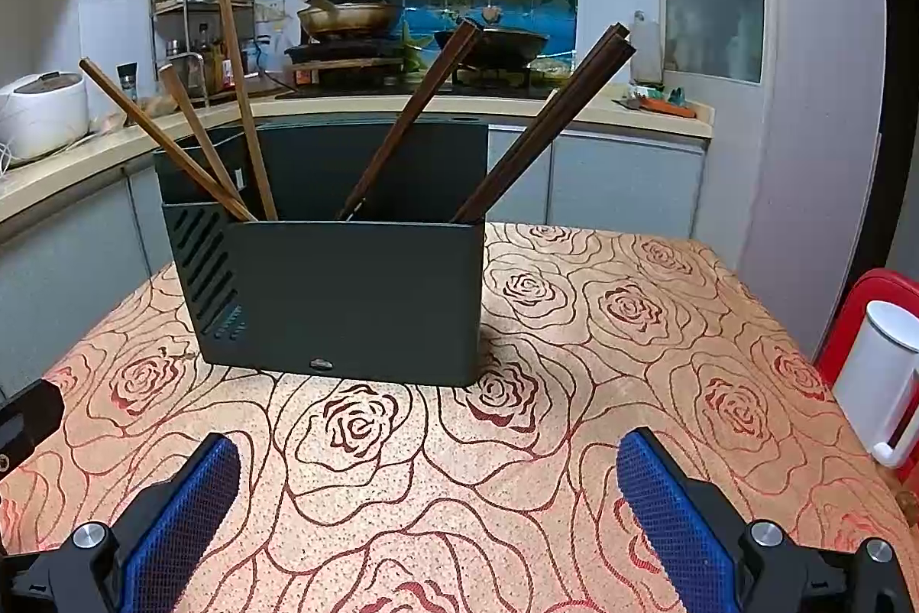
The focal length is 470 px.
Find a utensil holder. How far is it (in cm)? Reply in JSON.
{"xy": [375, 296], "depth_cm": 28.0}
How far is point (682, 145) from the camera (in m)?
0.944
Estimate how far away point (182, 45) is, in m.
1.166
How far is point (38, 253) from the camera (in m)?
0.570
